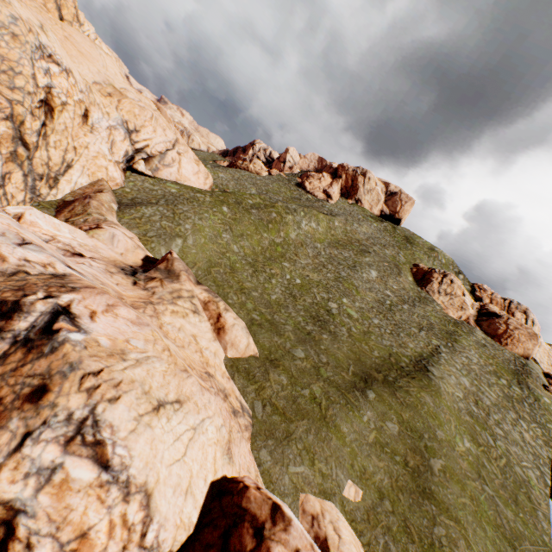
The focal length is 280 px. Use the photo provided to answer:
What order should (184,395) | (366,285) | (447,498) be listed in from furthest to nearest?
(366,285) > (447,498) > (184,395)

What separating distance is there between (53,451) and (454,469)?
23412 millimetres

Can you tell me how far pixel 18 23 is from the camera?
19094 mm

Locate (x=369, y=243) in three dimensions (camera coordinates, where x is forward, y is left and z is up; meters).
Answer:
(62.97, -21.35, 7.38)

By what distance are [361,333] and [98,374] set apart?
94.0 ft

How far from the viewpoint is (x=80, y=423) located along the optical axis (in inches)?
295

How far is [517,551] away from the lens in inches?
634

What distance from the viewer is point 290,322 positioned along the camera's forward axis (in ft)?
93.7

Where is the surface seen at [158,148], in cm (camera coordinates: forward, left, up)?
(3791, 1617, 1747)

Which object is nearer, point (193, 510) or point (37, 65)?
point (193, 510)

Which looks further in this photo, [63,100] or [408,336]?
[408,336]

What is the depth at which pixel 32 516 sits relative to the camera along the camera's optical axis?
658 cm

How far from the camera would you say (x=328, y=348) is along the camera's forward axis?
26.7 meters

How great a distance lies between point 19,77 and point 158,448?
26.9 metres

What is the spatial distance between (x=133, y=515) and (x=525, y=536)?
78.7ft

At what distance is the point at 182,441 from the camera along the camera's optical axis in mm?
9258

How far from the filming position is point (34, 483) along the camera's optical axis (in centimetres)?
671

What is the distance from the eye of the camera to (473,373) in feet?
109

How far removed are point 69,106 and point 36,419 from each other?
27786mm

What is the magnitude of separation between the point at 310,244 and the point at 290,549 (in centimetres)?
4267

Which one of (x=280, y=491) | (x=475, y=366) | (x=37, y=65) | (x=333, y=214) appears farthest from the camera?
(x=333, y=214)

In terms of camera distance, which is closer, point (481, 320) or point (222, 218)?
point (222, 218)

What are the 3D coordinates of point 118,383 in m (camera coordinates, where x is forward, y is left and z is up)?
(8.56, 4.88, -3.33)
